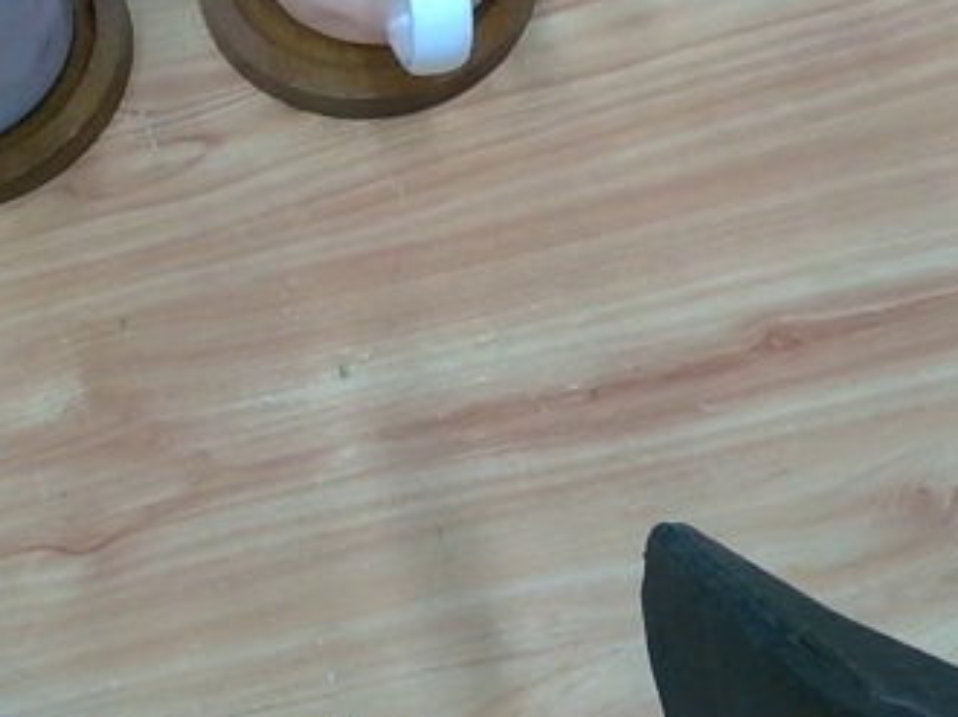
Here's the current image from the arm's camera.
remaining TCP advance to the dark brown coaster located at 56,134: 20.1 cm.
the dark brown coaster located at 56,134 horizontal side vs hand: Left.
